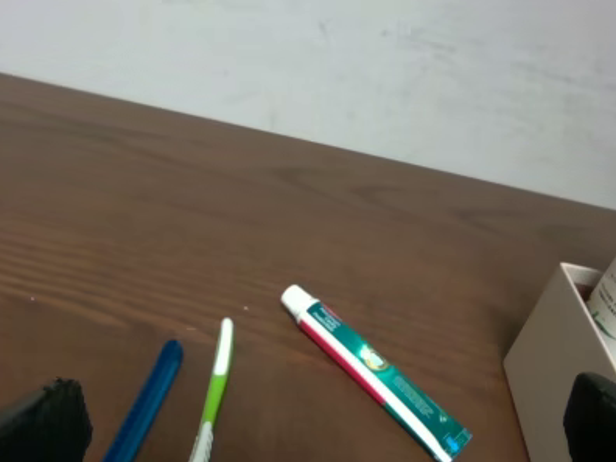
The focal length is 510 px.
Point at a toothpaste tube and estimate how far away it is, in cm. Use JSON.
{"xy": [433, 427], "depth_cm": 28.6}
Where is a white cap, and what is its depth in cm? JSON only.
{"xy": [296, 299], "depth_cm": 34.2}
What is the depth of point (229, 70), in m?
0.576
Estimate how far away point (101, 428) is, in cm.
25.6
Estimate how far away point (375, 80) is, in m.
0.569
